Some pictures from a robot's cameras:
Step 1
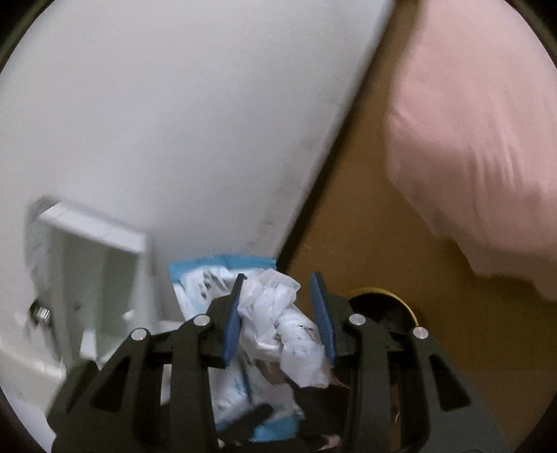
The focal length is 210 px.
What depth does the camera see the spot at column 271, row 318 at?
The spot at column 271, row 318 sits about 9.7 centimeters away.
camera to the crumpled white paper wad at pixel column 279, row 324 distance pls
9.5 centimeters.
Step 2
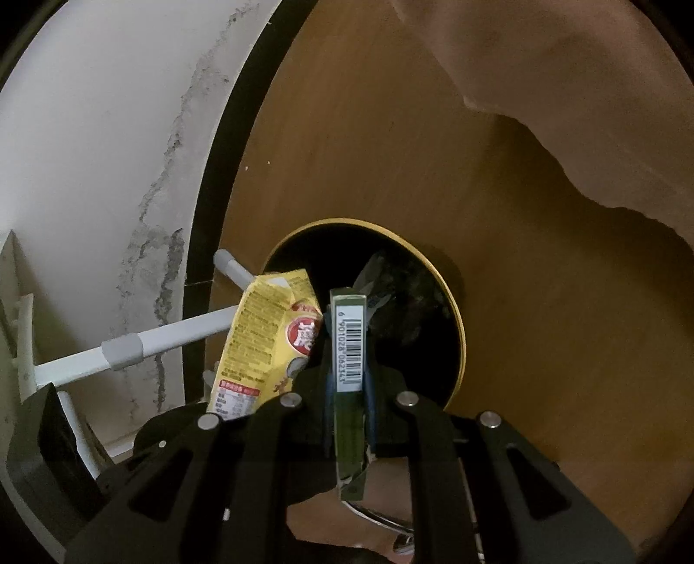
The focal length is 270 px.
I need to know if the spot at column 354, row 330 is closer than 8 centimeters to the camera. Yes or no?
no
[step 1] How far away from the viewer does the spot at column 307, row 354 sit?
It's 8.0 centimeters away.
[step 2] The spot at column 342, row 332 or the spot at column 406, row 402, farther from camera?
My answer is the spot at column 342, row 332.
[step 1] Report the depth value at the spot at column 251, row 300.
That's 10.1 centimeters.
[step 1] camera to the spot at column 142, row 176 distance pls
It's about 52.0 centimeters away.
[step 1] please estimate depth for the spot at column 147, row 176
It's about 52.9 centimeters away.
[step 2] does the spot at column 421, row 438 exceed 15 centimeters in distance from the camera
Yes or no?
no
